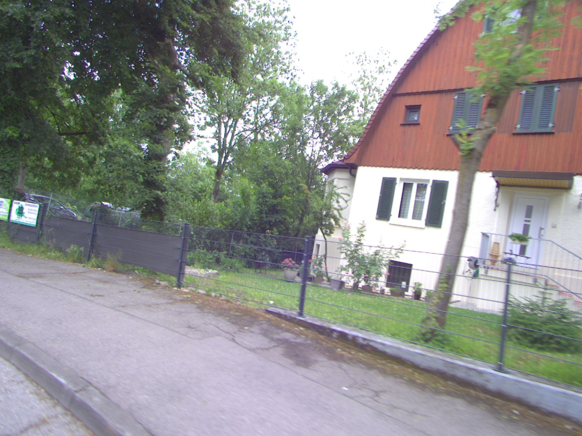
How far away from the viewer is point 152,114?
8.29 metres

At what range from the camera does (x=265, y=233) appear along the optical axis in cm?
1743

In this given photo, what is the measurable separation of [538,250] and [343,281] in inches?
218

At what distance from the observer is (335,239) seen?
14411 millimetres

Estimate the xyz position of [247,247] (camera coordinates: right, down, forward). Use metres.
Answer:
(-1.94, 1.28, 16.34)

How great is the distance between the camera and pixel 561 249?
9373mm

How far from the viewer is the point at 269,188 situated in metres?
16.6

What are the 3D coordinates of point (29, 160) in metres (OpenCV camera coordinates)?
(-10.63, -2.24, 15.09)

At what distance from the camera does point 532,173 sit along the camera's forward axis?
29.9 feet

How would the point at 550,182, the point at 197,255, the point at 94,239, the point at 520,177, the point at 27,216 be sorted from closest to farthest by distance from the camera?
the point at 94,239
the point at 27,216
the point at 550,182
the point at 520,177
the point at 197,255

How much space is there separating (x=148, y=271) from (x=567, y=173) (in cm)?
1006

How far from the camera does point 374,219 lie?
12.7 m

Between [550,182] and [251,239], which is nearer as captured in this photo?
[550,182]

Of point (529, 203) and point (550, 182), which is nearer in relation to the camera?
point (550, 182)

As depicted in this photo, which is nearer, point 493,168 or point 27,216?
point 27,216

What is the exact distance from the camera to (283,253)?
1788 centimetres

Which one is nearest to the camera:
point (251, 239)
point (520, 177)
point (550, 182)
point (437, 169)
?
point (550, 182)

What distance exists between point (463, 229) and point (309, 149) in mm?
15342

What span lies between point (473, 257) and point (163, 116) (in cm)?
897

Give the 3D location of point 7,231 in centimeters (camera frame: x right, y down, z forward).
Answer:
(-665, 31, 868)

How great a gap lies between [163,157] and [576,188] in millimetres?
10753

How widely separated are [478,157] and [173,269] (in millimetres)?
5189

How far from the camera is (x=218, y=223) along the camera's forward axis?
16.3m
